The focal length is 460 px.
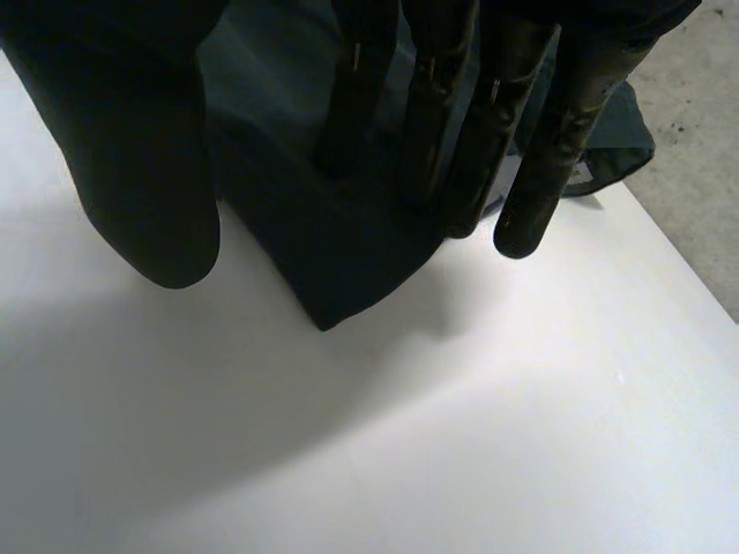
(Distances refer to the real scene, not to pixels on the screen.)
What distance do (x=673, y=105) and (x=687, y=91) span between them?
0.057ft

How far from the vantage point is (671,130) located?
0.512 metres

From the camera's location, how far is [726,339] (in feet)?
1.454

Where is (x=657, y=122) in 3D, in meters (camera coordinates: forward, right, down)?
(0.520, 0.337, -0.174)

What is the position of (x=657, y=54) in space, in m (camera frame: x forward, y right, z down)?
(0.512, 0.332, -0.249)

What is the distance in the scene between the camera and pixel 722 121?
1.577 ft

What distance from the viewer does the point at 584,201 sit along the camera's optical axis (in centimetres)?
44.5

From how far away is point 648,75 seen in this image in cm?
52.1

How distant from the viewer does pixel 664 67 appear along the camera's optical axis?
509mm

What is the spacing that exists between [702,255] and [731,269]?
0.030 meters

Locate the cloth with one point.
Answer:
[334,253]

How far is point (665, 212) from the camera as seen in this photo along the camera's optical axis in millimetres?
524

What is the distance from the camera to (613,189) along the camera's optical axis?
0.507 metres
